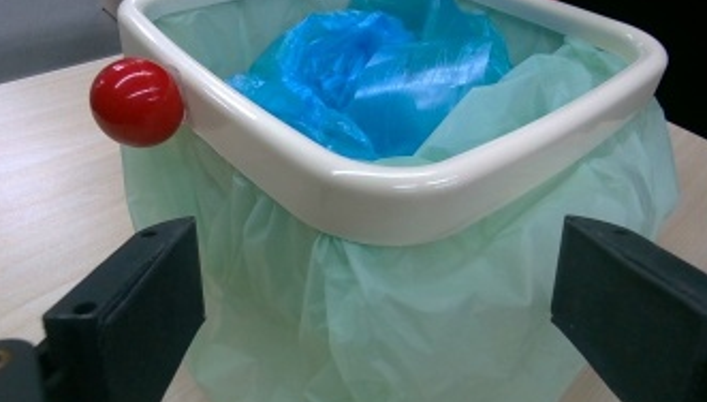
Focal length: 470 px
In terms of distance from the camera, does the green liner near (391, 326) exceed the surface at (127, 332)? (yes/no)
Yes.

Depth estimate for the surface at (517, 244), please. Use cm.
Roughly 10.8 centimetres.

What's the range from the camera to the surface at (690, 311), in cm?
It's roughly 6.5 centimetres from the lens.

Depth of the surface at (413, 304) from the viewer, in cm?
11.1 centimetres.

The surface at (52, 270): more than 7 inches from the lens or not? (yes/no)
Yes.

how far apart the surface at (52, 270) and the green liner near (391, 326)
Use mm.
Roughly 227 millimetres in a straight line.

